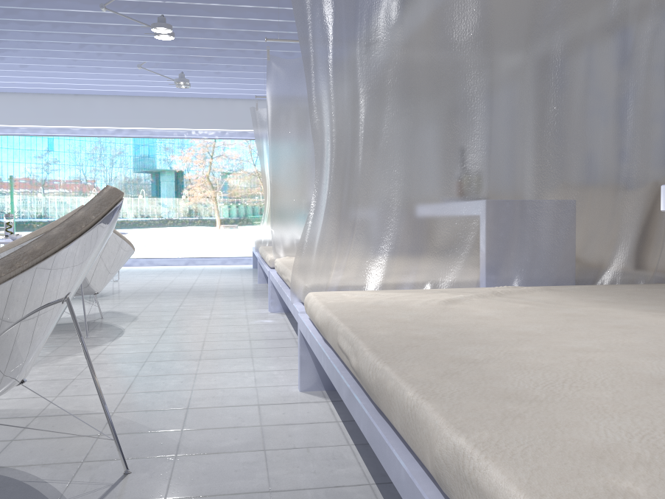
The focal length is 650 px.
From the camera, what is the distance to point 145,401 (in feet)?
8.00

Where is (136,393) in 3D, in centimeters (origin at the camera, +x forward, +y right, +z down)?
(255, -76, 55)

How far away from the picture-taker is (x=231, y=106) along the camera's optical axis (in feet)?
31.5

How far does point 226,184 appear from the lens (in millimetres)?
11383

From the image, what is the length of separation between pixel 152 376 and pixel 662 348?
84.5 inches

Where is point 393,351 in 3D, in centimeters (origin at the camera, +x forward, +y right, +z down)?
(132, 12, 21)

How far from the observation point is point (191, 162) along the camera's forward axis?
11.3 metres

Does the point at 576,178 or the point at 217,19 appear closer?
the point at 576,178

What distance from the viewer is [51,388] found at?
264cm

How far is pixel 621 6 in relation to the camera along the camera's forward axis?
2708 mm

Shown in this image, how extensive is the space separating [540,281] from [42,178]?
1007cm

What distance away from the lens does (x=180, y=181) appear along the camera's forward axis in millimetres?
11267

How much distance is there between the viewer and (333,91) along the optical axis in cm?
253

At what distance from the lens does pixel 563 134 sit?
8.89 feet

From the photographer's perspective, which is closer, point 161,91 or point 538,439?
point 538,439

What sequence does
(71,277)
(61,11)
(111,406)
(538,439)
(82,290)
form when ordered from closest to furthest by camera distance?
(538,439)
(71,277)
(111,406)
(82,290)
(61,11)

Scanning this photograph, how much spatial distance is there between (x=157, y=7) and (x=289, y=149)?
204cm

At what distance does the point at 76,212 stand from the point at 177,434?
82 cm

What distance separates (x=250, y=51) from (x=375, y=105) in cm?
495

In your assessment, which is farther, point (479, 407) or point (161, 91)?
point (161, 91)

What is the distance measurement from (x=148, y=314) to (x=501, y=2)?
3.23 meters

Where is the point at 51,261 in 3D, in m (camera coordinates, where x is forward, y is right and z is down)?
(1.51, -0.64, 0.03)

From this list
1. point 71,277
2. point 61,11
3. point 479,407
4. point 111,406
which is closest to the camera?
point 479,407
